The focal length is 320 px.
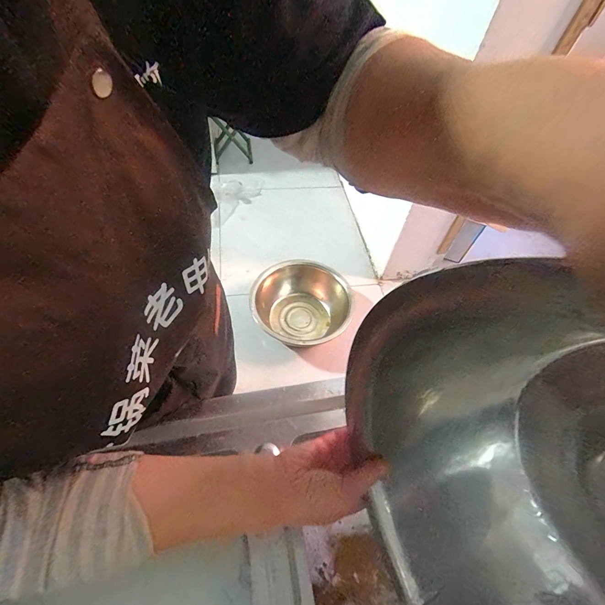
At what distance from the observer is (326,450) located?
364 mm

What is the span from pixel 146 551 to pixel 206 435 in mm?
163

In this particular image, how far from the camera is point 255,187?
1.979 metres

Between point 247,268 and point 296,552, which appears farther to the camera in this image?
point 247,268

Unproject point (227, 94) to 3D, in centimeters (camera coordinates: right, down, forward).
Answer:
(-5.8, -16.2, 24.8)

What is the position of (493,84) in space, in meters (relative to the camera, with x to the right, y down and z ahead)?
(0.076, -0.087, 0.128)

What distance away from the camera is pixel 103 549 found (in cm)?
23.0

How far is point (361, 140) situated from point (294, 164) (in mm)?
1954

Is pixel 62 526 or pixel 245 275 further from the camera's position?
pixel 245 275

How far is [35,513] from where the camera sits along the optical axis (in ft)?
0.728

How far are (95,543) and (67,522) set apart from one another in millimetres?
25

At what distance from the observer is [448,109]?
0.531 ft

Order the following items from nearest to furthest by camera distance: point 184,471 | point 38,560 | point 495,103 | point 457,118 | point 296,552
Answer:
point 495,103 < point 457,118 < point 38,560 < point 184,471 < point 296,552

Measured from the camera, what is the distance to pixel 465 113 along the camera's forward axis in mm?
153

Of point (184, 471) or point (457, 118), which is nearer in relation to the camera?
point (457, 118)

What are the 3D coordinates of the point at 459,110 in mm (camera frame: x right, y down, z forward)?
(77, -94, 156)

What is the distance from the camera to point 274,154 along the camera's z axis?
207.6 cm

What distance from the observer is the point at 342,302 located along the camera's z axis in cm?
141.3

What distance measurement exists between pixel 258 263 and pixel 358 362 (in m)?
1.506

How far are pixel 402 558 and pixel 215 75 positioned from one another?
1.597ft

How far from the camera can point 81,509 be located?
23.3cm

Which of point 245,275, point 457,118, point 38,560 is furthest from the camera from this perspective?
point 245,275

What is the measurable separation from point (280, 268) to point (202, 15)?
1.191 metres
